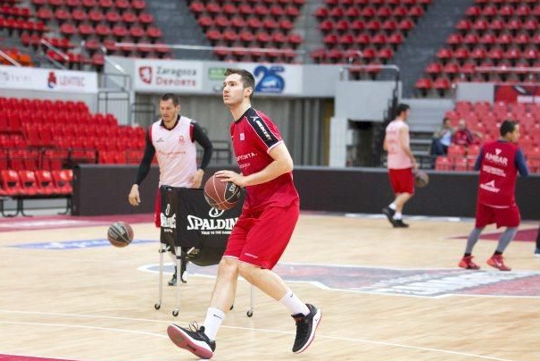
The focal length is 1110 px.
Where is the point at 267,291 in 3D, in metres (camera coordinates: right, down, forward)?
(-0.02, 0.81, 8.08)

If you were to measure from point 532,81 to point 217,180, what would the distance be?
2640 centimetres

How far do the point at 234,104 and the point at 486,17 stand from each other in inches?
1149

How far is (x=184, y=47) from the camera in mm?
31377

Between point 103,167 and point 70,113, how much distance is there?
6348mm

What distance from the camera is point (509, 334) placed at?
9224 mm

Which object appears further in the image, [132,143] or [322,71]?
[322,71]

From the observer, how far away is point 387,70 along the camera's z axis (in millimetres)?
34870

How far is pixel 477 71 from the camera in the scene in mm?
33098

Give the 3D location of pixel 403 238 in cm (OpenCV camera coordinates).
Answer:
(225, 97, 1871)

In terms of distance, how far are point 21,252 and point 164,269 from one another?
8.95 ft

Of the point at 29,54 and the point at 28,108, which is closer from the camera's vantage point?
the point at 28,108

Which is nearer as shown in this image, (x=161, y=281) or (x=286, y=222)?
(x=286, y=222)

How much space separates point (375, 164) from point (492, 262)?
1731 centimetres

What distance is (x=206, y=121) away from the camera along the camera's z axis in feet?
115

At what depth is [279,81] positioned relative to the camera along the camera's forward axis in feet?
112

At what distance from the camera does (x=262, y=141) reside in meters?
7.88

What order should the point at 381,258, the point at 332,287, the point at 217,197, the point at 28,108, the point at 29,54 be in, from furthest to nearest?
the point at 29,54 > the point at 28,108 > the point at 381,258 > the point at 332,287 > the point at 217,197

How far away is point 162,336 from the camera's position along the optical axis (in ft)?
29.0

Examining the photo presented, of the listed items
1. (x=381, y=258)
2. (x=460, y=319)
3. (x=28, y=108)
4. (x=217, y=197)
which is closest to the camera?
(x=217, y=197)

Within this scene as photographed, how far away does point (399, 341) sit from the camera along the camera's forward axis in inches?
346

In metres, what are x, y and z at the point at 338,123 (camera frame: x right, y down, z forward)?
(2.07, -1.71, 33.57)

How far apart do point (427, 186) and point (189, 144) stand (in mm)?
13512
